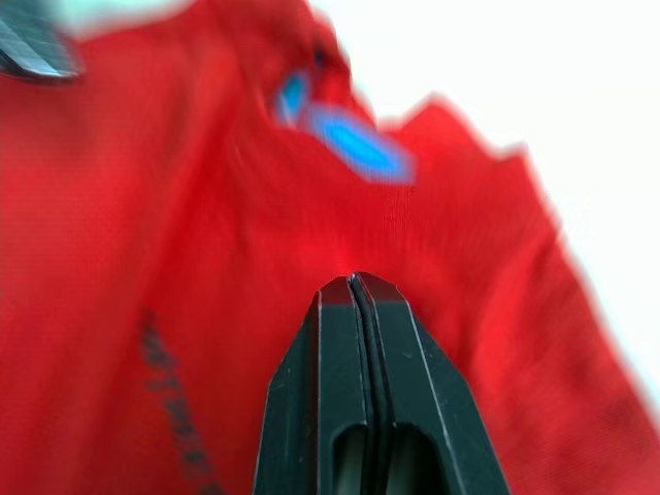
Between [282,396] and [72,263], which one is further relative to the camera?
[72,263]

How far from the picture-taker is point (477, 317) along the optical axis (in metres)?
0.094

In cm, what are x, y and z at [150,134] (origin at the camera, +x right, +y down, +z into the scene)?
(-5.7, -3.5, 12.8)

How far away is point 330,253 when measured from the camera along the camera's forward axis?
0.111 metres

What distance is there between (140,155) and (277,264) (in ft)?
0.188

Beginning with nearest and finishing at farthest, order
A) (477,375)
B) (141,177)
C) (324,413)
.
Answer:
(324,413) < (477,375) < (141,177)

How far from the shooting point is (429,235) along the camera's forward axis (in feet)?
0.368

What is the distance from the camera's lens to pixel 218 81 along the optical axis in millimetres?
146

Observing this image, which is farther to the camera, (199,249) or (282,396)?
(199,249)

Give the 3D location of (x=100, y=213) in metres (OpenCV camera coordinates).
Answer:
(-0.064, -0.009, 0.112)

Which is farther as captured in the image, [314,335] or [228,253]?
[228,253]

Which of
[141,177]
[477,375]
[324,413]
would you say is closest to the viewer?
[324,413]

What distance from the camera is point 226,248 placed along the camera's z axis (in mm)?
111

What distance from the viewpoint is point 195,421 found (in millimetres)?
84

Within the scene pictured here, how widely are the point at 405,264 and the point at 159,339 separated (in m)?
0.064

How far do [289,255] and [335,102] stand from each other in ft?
0.213

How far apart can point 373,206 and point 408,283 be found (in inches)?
1.01

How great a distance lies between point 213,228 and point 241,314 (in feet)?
0.091

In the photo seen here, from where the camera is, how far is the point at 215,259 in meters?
0.110

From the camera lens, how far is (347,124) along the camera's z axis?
13.7cm

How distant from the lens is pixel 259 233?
0.113m

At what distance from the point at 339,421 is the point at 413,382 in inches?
0.52

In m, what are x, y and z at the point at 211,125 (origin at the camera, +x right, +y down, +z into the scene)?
(-0.038, -0.039, 0.132)
